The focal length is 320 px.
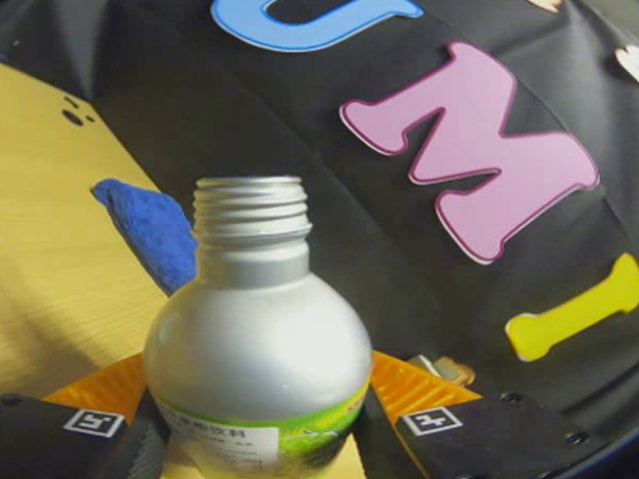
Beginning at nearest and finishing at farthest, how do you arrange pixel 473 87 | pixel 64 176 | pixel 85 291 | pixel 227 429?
pixel 227 429 < pixel 85 291 < pixel 64 176 < pixel 473 87

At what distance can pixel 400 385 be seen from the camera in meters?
0.102

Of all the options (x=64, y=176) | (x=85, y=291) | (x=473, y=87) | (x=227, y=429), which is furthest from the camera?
(x=473, y=87)

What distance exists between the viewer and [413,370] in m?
0.113

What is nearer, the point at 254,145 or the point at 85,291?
the point at 85,291

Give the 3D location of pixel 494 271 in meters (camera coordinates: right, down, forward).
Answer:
(0.291, 0.056, 0.455)

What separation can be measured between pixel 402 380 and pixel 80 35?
76.8cm

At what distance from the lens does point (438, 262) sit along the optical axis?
463 millimetres

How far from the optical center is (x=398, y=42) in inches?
14.69

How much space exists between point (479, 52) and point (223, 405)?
22.10 inches

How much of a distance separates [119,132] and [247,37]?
308 mm

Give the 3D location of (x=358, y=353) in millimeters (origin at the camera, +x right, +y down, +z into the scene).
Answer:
(13, 39, 92)

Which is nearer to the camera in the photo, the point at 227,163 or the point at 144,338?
the point at 144,338

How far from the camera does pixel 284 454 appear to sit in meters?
0.078

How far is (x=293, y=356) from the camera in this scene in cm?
7.8

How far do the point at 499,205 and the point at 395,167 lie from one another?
0.603 ft

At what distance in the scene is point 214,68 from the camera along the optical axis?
414 millimetres

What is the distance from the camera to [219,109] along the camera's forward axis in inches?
17.23

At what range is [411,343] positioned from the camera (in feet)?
1.647

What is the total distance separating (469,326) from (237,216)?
0.522m

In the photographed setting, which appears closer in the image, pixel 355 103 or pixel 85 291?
pixel 85 291

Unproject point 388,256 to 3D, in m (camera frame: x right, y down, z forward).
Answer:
(0.105, 0.028, 0.470)

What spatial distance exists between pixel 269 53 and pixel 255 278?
45.4cm
